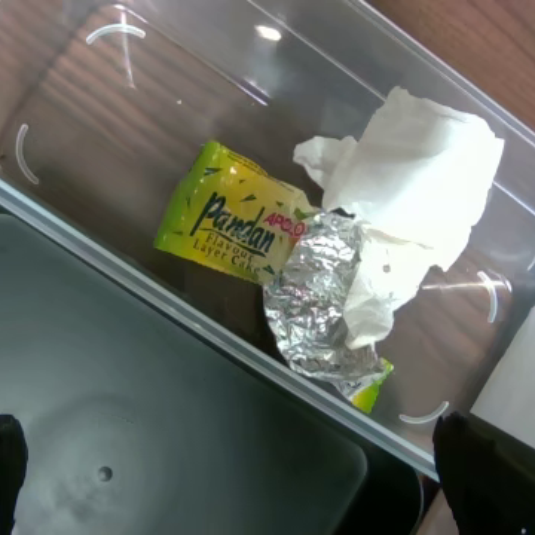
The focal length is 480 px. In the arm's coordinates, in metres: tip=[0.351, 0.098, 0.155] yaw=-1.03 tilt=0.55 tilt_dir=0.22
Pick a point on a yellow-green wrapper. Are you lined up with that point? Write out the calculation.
Yellow-green wrapper: at (234, 228)
Spot straight below the gripper: (171, 352)
Gap right in the picture ≈ 0.026 m
Gap up in the picture ≈ 0.061 m
Picture right, in the arm's axes = (cos(yaw), sin(yaw)) = (cos(-1.03), sin(-1.03)) = (0.515, -0.857)
Picture up, in the arm's axes = (-sin(yaw), cos(yaw)) = (0.857, 0.515)
Move = gap right × picture right + gap up × picture up = 0.026 × (0.515, -0.857) + 0.061 × (0.857, 0.515) = (0.066, 0.009) m
Goal = tip + move = (0.351, 0.098) + (0.066, 0.009) = (0.417, 0.107) m
Length of the move = √(0.066² + 0.009²) = 0.067 m
Lined up (within 0.02 m)? 0.067 ≥ 0.02, so no
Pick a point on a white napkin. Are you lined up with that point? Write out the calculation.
White napkin: at (404, 177)
Spot straight below the gripper: (171, 352)
Gap right in the picture ≈ 0.090 m
Gap up in the picture ≈ 0.079 m
Picture right, in the arm's axes = (cos(yaw), sin(yaw)) = (cos(-1.03), sin(-1.03)) = (0.515, -0.857)
Picture up, in the arm's axes = (-sin(yaw), cos(yaw)) = (0.857, 0.515)
Move = gap right × picture right + gap up × picture up = 0.090 × (0.515, -0.857) + 0.079 × (0.857, 0.515) = (0.114, -0.036) m
Goal = tip + move = (0.351, 0.098) + (0.114, -0.036) = (0.465, 0.062) m
Length of the move = √(0.114² + (-0.036)²) = 0.120 m
Lined up (within 0.02 m)? 0.120 ≥ 0.02, so no
